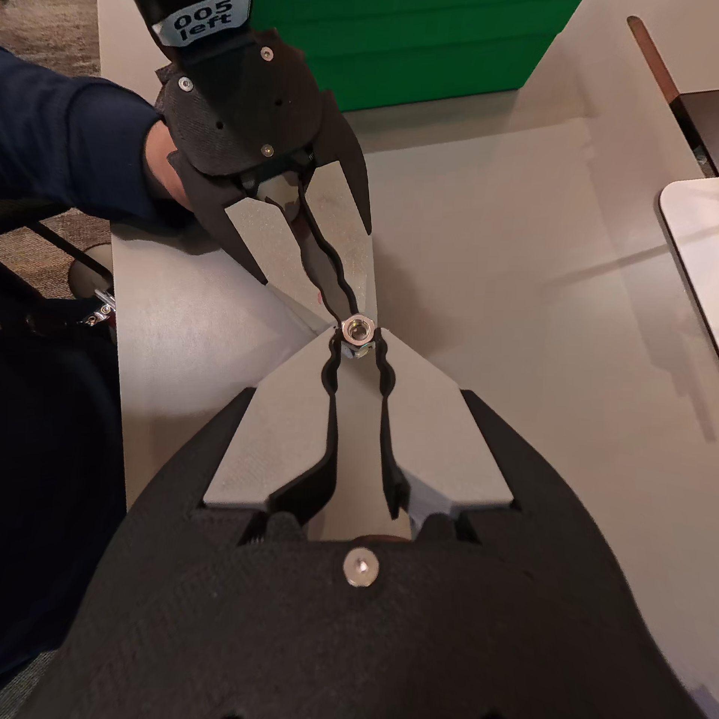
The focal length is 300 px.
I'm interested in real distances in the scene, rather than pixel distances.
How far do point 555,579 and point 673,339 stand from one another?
0.339m

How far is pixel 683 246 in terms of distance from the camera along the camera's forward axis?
0.290 metres

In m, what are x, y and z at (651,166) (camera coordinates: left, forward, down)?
(-0.303, 0.313, -0.201)

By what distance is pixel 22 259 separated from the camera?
1013 mm

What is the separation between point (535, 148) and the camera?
30.8 centimetres

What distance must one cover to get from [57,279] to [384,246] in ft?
4.199

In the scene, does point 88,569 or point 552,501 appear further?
point 88,569

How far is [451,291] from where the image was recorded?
0.268 m

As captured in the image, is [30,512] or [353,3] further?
[30,512]

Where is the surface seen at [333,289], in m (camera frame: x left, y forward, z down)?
(0.022, 0.257, -0.060)

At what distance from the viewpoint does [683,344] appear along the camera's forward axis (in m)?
0.272

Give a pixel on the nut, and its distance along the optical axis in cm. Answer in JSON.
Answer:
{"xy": [357, 331], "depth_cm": 15.7}

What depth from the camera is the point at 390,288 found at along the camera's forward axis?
264mm

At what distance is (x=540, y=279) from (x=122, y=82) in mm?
438

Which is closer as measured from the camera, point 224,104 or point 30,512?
point 224,104

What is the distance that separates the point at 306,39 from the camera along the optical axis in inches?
8.98

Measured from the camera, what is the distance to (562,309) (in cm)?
27.1

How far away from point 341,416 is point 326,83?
29.0 cm

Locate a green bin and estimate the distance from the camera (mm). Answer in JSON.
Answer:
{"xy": [408, 50], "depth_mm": 254}
